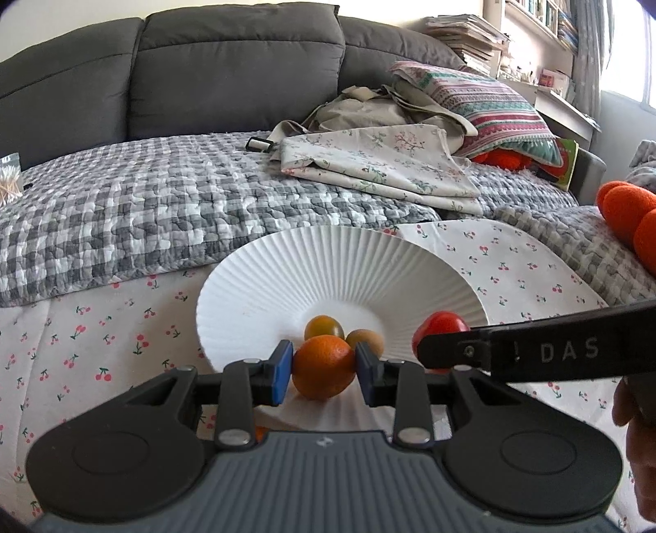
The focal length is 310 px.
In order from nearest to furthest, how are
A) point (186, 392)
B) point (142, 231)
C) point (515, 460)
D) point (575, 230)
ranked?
point (515, 460)
point (186, 392)
point (142, 231)
point (575, 230)

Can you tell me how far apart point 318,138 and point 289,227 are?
27.7 cm

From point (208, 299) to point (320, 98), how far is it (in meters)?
0.702

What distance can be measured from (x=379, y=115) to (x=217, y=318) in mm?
553

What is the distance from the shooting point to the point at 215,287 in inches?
8.64

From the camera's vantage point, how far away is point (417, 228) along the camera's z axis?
0.355 metres

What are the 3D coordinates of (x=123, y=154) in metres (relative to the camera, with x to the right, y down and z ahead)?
(-0.408, -0.247, 0.488)

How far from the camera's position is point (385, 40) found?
758 mm

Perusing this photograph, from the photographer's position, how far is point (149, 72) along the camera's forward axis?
56.3 cm

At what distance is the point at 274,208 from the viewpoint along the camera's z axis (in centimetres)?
33.0

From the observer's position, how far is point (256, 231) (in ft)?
1.012

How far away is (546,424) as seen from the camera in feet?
0.170

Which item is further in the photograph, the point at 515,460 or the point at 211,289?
the point at 211,289

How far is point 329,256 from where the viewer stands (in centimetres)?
28.7

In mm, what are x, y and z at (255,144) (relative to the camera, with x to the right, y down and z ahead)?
(-124, -238, 510)

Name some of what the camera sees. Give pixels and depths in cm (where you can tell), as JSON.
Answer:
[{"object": "striped pillow", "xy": [484, 107], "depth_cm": 52.2}, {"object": "white ribbed bowl", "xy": [340, 267], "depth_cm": 28.3}, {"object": "yellow-green tomato", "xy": [324, 327]}, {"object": "orange", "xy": [323, 371], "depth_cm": 14.0}, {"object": "grey checked quilt", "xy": [144, 213], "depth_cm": 28.0}, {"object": "small brown fruit", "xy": [366, 339]}]

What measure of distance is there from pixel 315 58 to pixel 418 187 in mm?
560

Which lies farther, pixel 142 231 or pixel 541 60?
pixel 541 60
